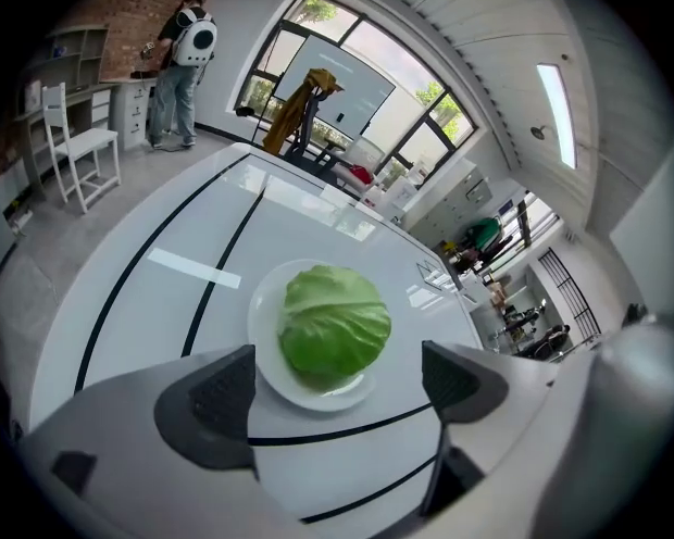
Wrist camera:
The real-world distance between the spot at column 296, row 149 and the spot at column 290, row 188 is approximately 47.2 in.
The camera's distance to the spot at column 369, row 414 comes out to 5.4 in.
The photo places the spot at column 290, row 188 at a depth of 11.6 in.
